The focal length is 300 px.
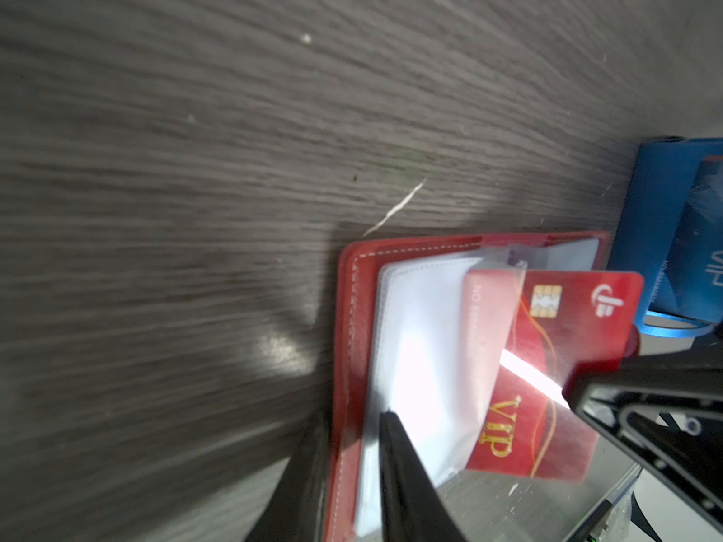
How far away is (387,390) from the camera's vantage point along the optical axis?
0.094m

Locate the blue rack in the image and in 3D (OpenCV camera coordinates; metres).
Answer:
(653,211), at (0.161, -0.031, 0.175)

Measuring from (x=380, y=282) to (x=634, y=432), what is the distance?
0.093 meters

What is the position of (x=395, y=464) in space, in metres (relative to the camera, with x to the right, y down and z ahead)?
(0.008, 0.043, 0.074)

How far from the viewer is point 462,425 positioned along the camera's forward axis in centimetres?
11.3

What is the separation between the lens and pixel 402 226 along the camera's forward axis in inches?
3.55

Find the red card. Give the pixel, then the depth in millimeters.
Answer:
[563,329], 101 millimeters

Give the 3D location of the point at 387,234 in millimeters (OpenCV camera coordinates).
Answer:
(7, -10, 88)

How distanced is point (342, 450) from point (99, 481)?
0.060 meters

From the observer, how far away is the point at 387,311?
0.086 metres

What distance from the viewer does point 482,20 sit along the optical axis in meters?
0.082

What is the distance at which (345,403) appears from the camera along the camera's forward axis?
0.090 m

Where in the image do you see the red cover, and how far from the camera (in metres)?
(347, 352), 0.087 metres

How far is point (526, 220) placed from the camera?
0.125m

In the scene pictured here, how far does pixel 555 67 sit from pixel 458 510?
0.210 m

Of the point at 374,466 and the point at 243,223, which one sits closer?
the point at 243,223

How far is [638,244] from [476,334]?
0.494ft

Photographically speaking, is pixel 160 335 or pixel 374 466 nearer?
pixel 160 335

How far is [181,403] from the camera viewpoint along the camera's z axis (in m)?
0.069

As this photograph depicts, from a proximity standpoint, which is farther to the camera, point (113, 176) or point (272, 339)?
point (272, 339)
